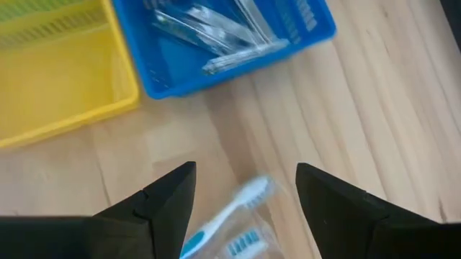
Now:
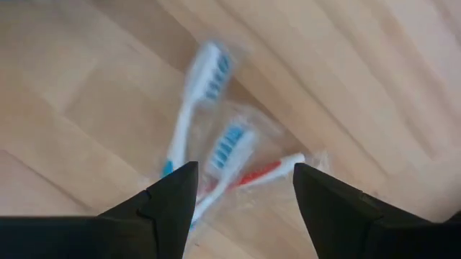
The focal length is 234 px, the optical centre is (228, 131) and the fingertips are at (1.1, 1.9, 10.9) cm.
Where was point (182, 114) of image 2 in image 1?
[228, 207]
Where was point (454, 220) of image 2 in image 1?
out of view
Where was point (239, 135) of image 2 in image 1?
[256, 239]
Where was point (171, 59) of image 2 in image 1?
[237, 173]
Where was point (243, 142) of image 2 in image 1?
[256, 246]
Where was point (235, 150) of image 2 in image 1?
[249, 248]
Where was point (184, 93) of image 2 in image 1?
[235, 197]
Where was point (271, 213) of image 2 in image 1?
out of view
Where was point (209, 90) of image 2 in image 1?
[250, 203]
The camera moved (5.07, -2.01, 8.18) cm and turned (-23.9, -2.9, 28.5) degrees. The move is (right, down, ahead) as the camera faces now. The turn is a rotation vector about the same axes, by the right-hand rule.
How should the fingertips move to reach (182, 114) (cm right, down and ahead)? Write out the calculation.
Match in image 1: (228, 207)
Lens distortion: small
Without the rotation = (228, 207) rotated by (23.9, 2.9, -28.5) degrees = (251, 99)
Disparity in x = 251 - 182 = 69 px
Pixels from centre = 251 - 228 = 23 px
Depth = (focal length × move right - pixels from centre × move ahead) / disparity = (234 × 5.07 - 23 × 8.18) / 69 = (1186.38 - 188.14) / 69 = 998.24 / 69 = 14.5 cm
Right of the camera = (x - centre x) × depth / focal length = (182 - 228) × 14.5 / 234 = -2.9 cm
Down from the camera = (y - centre y) × depth / focal length = (114 - 131) × 14.5 / 234 = -1.1 cm
From the fingertips = (right, down, depth) - fingertips = (-2.9, -1.1, 14.5) - (1.1, 1.9, 10.9) = (-4.0, -3.0, 3.6) cm
Between the fingers? no
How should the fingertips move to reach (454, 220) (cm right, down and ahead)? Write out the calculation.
Match in image 1: out of view, so can't triangulate
Estimated depth ≈ 18.4 cm
Right of the camera ≈ 18.0 cm
Down from the camera ≈ 7.0 cm
From the fingertips = (right, down, depth) - fingertips = (18.0, 7.0, 18.4) - (1.1, 1.9, 10.9) = (16.9, 5.1, 7.5) cm
Between the fingers? no
